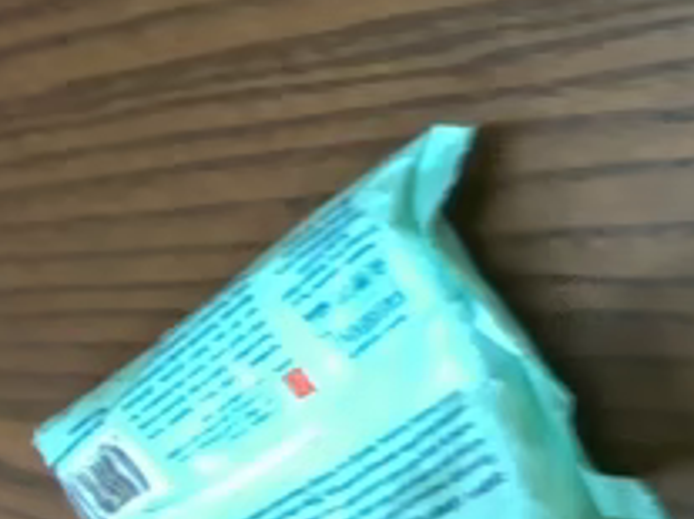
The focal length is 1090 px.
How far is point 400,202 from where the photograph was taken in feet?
0.57

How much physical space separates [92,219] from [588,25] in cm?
12.1

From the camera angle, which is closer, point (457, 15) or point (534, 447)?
point (534, 447)

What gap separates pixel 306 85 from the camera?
0.21 metres

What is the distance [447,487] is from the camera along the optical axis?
164mm

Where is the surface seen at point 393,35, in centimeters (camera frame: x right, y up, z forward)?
(0.9, 4.1, 20.3)

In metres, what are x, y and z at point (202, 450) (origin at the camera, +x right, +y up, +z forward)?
(-0.024, -0.033, 0.193)

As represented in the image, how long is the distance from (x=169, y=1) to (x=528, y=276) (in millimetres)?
96

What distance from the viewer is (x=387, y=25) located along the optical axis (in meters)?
0.20

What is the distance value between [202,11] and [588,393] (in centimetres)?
10.9

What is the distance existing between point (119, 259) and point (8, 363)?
0.147 ft

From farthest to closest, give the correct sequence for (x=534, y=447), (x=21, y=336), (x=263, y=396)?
1. (x=21, y=336)
2. (x=263, y=396)
3. (x=534, y=447)

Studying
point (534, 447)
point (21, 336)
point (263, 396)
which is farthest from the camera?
point (21, 336)

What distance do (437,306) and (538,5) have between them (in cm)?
5.8

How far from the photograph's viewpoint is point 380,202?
17.5cm

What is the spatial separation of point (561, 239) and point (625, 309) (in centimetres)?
1.7

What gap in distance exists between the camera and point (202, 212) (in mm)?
231

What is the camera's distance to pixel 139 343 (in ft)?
0.80

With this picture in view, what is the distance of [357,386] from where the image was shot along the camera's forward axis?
17.5 cm

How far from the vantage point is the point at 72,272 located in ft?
0.83

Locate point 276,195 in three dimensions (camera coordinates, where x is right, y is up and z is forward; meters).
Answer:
(-0.013, 0.013, 0.220)

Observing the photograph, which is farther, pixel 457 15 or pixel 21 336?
pixel 21 336

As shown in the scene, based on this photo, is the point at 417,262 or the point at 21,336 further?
the point at 21,336
